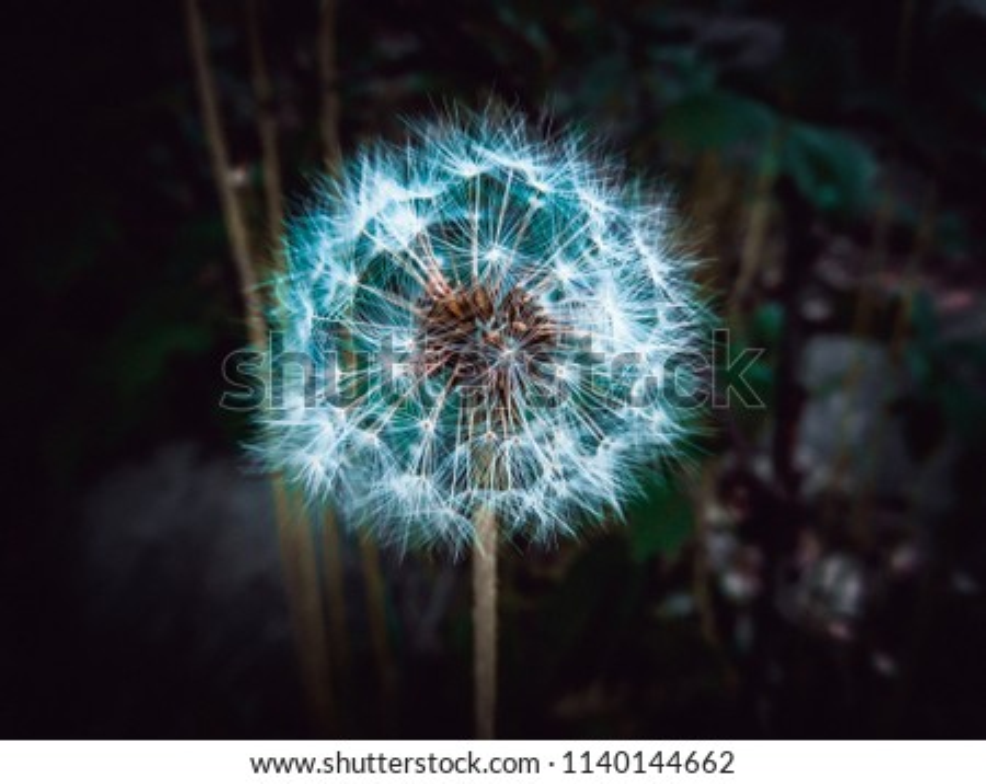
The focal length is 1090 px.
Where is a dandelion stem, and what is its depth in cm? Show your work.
Location: (485, 623)
Edge pixels: (485, 509), (485, 739)
Apparent size = 739 - 509 = 230 px
Real size: about 2.4 cm
Depth = focal length * real size / apparent size = 1090 * 2.4 / 230 = 11.4 cm
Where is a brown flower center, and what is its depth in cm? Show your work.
Location: (485, 340)
Edge pixels: (419, 309), (548, 371)
Apparent size = sqrt((548 - 419)^2 + (371 - 309)^2) = 143 px
Real size: about 1.5 cm
Depth = focal length * real size / apparent size = 1090 * 1.5 / 143 = 11.4 cm
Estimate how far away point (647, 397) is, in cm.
12.1
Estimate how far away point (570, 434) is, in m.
0.118
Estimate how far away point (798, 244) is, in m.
0.166
